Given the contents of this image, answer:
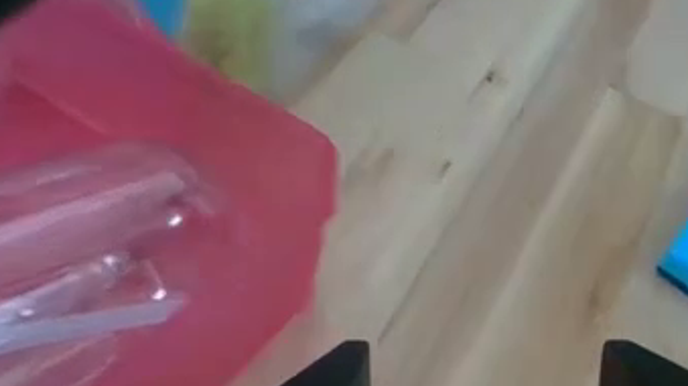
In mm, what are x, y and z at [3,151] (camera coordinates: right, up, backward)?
(-144, 17, -305)

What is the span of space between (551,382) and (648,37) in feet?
0.81

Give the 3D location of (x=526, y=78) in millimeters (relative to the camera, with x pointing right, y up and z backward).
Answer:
(99, 62, -353)

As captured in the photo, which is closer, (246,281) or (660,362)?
(660,362)

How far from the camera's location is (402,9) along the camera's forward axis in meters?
0.39

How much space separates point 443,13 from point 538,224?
164 mm

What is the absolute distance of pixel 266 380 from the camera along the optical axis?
23.1cm

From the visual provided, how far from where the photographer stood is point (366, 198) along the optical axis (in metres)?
0.29

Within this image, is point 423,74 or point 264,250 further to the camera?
point 423,74

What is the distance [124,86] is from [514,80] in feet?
0.63

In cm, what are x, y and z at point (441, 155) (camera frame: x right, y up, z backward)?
(4.7, 1.7, -31.0)

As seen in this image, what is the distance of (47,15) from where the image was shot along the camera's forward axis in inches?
11.12

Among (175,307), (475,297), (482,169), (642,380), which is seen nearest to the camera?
(642,380)

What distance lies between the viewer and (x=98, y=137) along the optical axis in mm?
310

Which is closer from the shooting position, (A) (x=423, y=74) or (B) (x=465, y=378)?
(B) (x=465, y=378)

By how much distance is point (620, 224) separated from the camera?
0.924 feet

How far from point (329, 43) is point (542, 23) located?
0.13 metres

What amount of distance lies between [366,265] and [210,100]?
0.280ft

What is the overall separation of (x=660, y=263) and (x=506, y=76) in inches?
5.42

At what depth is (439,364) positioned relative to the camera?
23.5 cm

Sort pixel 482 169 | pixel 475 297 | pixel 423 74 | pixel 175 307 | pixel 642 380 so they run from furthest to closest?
1. pixel 423 74
2. pixel 482 169
3. pixel 475 297
4. pixel 175 307
5. pixel 642 380

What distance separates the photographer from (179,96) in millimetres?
256

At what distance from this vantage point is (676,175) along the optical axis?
30.3cm
